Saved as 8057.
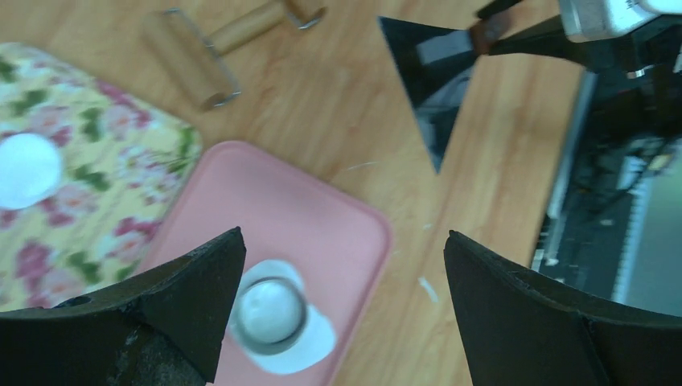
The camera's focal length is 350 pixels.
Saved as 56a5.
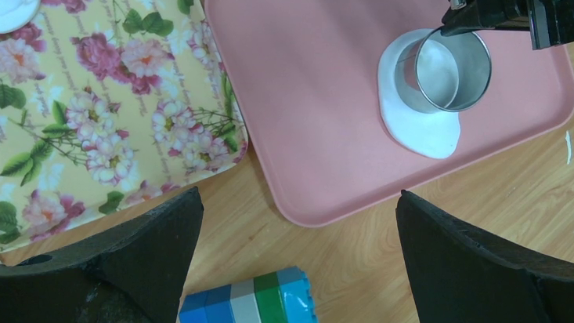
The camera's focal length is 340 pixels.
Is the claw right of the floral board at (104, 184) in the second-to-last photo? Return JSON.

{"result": true}

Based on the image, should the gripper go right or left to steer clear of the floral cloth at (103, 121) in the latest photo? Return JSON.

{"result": "right"}

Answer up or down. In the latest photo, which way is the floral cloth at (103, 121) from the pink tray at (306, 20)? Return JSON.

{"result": "down"}

